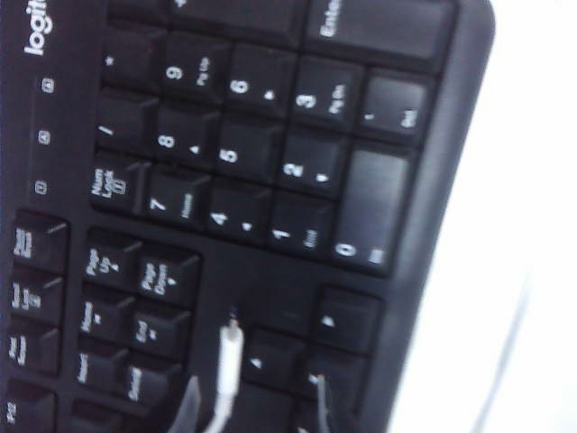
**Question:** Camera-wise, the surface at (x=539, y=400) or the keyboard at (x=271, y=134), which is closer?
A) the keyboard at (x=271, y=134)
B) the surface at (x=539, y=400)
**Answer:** A

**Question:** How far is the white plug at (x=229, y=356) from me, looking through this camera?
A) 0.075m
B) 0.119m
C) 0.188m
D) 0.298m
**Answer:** B

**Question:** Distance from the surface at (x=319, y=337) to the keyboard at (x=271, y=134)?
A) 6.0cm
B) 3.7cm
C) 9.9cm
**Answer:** A

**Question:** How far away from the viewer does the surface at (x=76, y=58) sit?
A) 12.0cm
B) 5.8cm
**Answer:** A

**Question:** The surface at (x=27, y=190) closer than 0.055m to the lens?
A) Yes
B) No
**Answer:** B

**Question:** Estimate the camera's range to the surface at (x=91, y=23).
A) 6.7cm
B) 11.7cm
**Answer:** B

